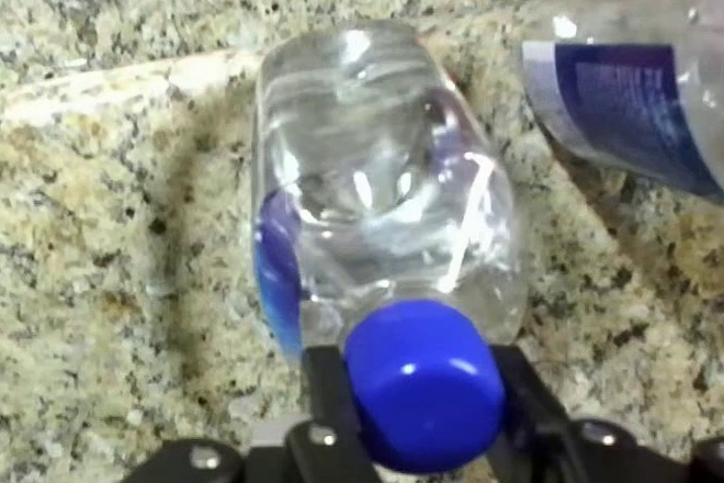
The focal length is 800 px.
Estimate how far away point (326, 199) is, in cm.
19.2
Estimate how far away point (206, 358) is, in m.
0.340
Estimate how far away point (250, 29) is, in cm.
40.2
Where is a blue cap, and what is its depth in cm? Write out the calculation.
Pixel: (422, 371)
Edges: (406, 301), (447, 470)
Apparent size = √((447 − 406)² + (470 − 301)²) = 174 px
Actual size ≈ 3.5 cm
Distance from the camera = focal length × actual size / apparent size = 800 × 3.5 / 174 = 16.1 cm
